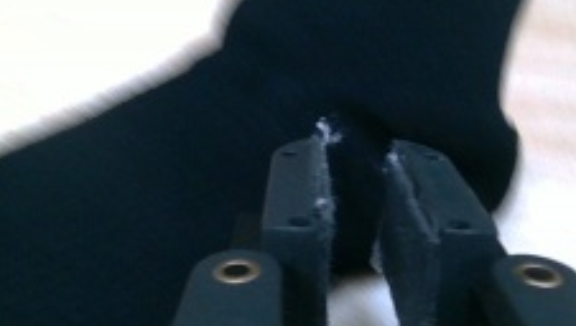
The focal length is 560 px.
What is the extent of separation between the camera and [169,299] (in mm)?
115

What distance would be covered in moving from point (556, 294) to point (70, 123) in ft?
0.407

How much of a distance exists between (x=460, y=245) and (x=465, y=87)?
0.089 meters

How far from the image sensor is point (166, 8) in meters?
0.172

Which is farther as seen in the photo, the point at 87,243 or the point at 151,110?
the point at 151,110

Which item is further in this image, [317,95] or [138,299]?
[317,95]

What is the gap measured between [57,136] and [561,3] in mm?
154

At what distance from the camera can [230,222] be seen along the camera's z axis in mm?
127

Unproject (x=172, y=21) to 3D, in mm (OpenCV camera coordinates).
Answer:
(-35, -43, 169)

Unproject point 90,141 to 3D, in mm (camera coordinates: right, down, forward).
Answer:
(-50, -5, 143)

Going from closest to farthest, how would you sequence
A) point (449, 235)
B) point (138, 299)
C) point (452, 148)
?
1. point (449, 235)
2. point (138, 299)
3. point (452, 148)

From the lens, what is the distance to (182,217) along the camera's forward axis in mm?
131

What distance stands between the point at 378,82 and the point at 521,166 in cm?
4.4

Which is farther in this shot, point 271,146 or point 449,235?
point 271,146

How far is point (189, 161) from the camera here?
5.49 inches

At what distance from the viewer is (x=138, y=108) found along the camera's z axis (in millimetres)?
149

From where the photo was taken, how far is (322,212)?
0.082m

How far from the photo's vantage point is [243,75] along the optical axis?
0.510ft

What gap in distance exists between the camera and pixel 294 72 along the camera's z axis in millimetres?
156

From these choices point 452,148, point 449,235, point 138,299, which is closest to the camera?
point 449,235

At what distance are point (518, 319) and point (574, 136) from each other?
100 mm

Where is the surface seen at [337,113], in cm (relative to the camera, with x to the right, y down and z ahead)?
(1.3, -1.3, 14.4)
